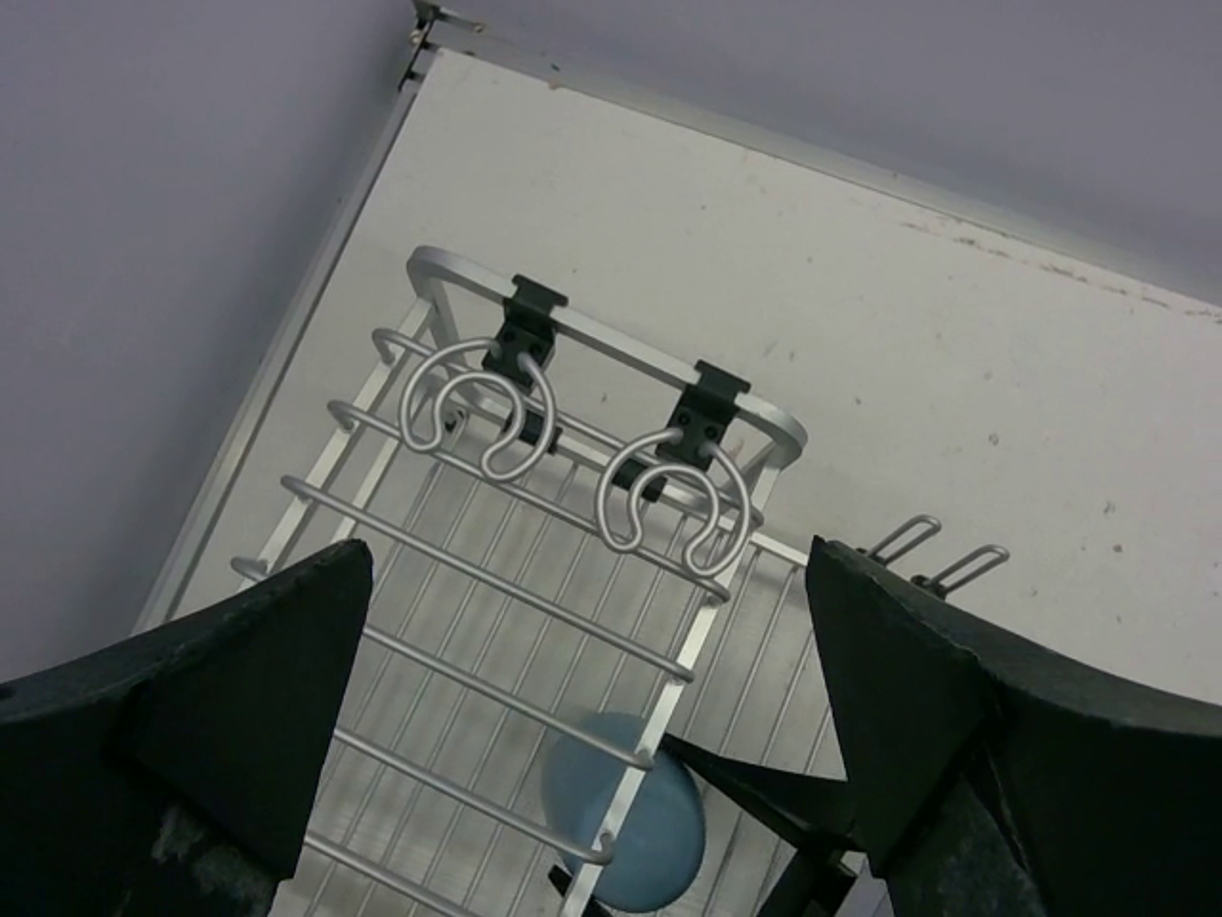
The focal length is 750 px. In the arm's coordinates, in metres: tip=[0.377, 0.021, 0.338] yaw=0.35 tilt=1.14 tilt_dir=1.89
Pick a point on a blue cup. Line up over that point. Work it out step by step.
Blue cup: pixel (659, 845)
Going straight down, the gripper lands at: (572, 624)
Offset right in the picture ≈ 0.037 m
Offset up in the picture ≈ -0.079 m
Picture right, in the arm's axes = (cos(yaw), sin(yaw)) = (cos(0.35), sin(0.35)) = (0.939, 0.343)
Picture up, in the arm's axes = (-sin(yaw), cos(yaw)) = (-0.343, 0.939)
Move = offset right × picture right + offset up × picture up = 0.037 × (0.939, 0.343) + (-0.079) × (-0.343, 0.939) = (0.062, -0.061) m
Target = tip + move = (0.377, 0.021) + (0.062, -0.061) = (0.439, -0.040) m
Length of the move = √(0.062² + (-0.061)²) = 0.087 m
Lined up to begin with (within 0.02 m)? 0.087 ≥ 0.02, so no
